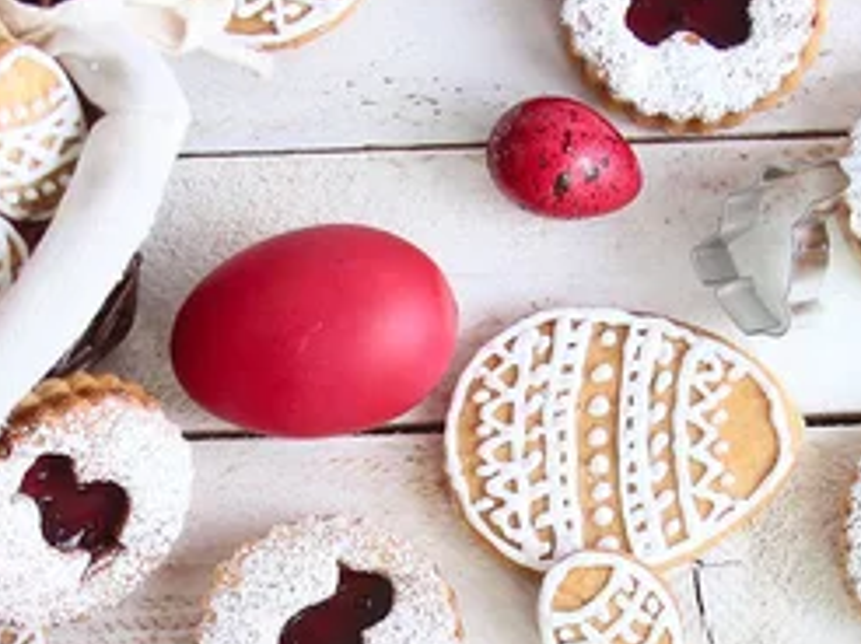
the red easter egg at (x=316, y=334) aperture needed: 0.04 meters
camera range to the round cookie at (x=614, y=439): 0.65 meters
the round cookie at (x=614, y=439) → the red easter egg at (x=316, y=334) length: 0.07 meters
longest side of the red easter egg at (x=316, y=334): 0.06 meters
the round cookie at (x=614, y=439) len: 0.08 meters
